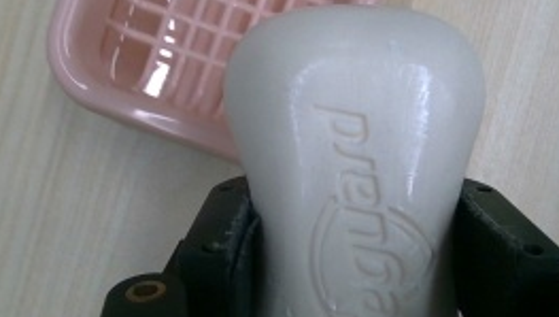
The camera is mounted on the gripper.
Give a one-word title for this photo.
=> Soap
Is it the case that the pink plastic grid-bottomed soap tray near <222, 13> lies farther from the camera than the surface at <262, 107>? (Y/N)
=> Y
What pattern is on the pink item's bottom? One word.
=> Grid
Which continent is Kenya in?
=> Kenya is in Africa.
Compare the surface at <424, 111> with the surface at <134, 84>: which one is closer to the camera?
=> the surface at <424, 111>
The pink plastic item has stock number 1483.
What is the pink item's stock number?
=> Stock number 1483
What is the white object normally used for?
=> Washing hands and body
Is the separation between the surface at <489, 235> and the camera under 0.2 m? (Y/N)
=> Y
